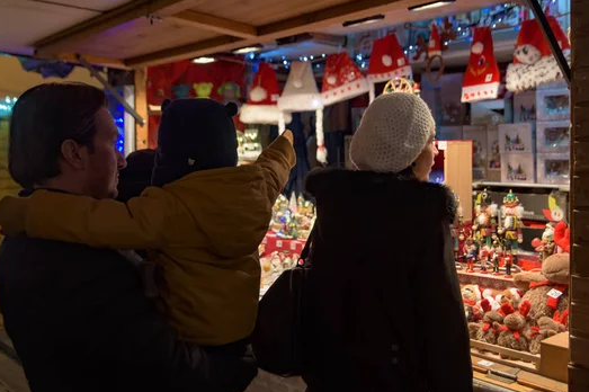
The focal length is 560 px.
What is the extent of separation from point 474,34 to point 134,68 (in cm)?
264

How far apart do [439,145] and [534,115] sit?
215cm

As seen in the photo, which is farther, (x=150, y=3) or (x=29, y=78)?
(x=29, y=78)

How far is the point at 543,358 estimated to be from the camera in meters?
2.26

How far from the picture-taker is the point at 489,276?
3.06m

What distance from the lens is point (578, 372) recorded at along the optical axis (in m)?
1.99

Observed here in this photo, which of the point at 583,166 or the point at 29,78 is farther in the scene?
the point at 29,78

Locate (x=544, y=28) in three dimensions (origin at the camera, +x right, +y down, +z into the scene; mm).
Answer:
(901, -603, 2001)

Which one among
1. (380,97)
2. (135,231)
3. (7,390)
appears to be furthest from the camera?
(7,390)

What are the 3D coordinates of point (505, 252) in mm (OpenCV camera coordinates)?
(1223, 330, 3245)

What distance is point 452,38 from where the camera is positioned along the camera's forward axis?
14.3ft

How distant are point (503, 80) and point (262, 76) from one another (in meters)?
2.31

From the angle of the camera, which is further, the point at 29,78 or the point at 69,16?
the point at 29,78

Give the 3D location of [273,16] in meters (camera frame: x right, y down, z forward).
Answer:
(-0.11, -0.96, 3.00)

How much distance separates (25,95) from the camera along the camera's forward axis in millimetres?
1125

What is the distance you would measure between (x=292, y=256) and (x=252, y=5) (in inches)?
75.9

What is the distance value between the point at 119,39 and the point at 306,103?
2.02m

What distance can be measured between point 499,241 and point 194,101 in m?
2.51

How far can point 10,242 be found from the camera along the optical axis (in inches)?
43.1

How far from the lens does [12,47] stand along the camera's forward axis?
4.15 meters

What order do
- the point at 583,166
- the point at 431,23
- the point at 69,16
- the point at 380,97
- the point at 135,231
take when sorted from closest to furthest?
the point at 135,231
the point at 380,97
the point at 583,166
the point at 69,16
the point at 431,23

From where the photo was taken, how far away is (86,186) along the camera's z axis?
3.79ft

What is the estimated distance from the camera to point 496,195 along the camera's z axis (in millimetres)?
4533
